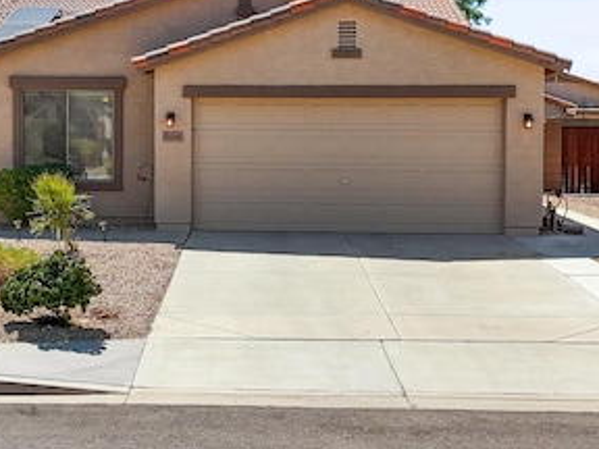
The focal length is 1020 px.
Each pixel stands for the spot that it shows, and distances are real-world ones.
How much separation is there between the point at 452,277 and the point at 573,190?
1580cm

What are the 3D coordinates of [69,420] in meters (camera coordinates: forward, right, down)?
(7.17, -1.61, 1.37)

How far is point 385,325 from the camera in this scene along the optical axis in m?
10.5

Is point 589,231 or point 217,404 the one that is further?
point 589,231

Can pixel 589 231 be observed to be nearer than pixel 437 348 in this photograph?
No

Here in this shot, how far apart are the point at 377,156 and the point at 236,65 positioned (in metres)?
2.76

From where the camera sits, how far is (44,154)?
1768cm

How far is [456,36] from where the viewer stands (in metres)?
16.5

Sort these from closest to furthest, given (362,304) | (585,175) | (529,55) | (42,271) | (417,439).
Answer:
(417,439) → (42,271) → (362,304) → (529,55) → (585,175)

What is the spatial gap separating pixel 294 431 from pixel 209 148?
33.7 feet

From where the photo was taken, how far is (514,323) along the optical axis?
35.1 ft

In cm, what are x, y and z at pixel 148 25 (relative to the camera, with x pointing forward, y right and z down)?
(1777, -266, -351)

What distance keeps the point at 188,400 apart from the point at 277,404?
68 centimetres

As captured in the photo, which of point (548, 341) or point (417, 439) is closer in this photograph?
point (417, 439)

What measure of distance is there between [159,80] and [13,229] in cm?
358

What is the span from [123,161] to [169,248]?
3234 mm

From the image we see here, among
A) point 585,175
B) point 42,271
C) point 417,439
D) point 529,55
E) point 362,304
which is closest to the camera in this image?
point 417,439

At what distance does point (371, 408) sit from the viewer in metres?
7.76

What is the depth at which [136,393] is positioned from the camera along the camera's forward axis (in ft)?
26.1

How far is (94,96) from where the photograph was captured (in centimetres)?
1762

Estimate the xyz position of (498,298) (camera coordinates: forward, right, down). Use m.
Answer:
(11.92, 2.22, 0.82)

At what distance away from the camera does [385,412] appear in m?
7.65

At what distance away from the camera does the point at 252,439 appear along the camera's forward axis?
22.5 feet
